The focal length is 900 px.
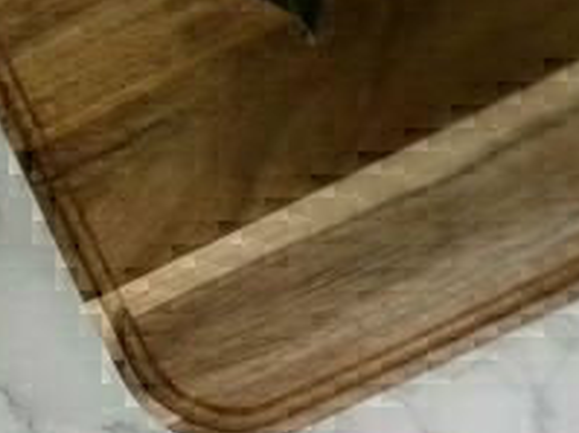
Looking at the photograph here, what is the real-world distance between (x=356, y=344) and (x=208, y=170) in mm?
100

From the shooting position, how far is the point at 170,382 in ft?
1.290

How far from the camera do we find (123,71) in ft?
1.331

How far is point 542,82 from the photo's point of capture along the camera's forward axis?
1.231 feet

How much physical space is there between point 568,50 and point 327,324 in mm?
156

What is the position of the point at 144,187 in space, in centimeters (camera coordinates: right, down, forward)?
(-6.4, -1.3, 40.1)

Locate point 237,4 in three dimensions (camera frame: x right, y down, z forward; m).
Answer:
(-0.023, -0.094, 0.398)

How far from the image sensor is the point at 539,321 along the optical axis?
38.3 cm

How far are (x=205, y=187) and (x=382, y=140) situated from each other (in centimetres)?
8.0

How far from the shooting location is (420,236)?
15.02 inches

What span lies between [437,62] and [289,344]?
0.451 ft

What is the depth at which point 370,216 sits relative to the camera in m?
0.385

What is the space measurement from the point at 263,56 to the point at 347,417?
0.163 meters

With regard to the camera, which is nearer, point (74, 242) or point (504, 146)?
point (504, 146)

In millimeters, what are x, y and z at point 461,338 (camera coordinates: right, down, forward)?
(74, 53, 381)

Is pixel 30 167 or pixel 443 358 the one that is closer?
pixel 443 358

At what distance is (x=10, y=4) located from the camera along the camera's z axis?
1.367 feet

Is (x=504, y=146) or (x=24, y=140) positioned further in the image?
(x=24, y=140)

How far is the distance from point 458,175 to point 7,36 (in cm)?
21.2

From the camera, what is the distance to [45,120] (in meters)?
0.410

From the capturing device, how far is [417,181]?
1.254ft
